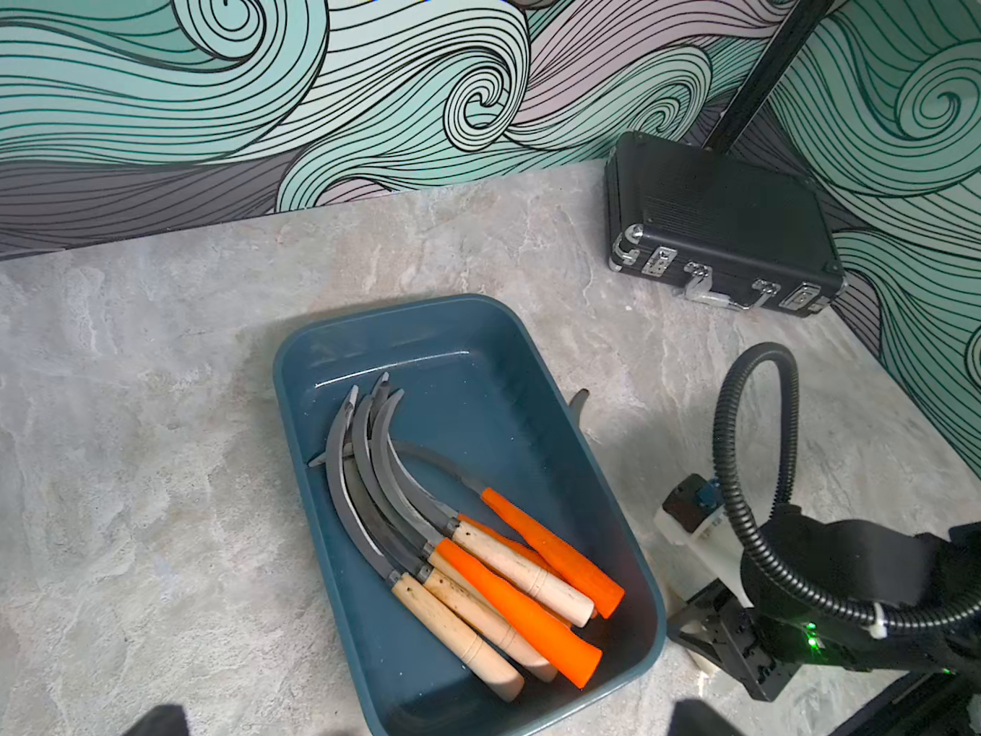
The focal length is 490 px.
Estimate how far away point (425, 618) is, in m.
0.41
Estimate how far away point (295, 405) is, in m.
0.45
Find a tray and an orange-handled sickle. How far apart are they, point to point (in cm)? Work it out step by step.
Tray: at (458, 353), depth ~ 52.9 cm
Orange-handled sickle: at (568, 561), depth ~ 42.9 cm
Gap across the image ~ 20.9 cm
Depth gap = 52.9 - 42.9 = 10.0 cm
Distance = sqrt(gap across the image**2 + depth gap**2) = sqrt(20.9**2 + 10.0**2) = 23.2 cm
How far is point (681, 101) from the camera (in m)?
0.71
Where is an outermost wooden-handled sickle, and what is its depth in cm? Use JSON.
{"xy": [448, 627], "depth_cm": 40.8}
